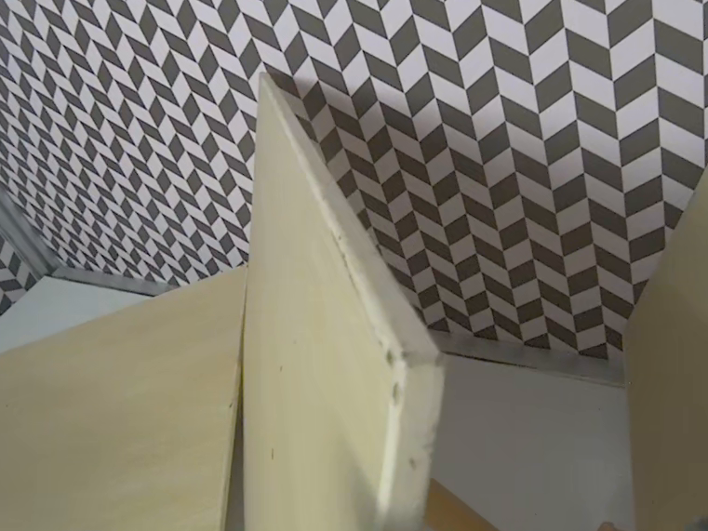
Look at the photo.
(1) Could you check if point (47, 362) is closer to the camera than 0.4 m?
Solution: No.
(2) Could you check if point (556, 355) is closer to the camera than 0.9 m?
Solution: Yes.
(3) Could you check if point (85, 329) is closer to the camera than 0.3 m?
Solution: No.
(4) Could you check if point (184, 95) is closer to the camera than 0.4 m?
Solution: No.
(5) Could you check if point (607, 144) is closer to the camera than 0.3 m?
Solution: No.
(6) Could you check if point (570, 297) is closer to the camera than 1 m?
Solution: Yes.
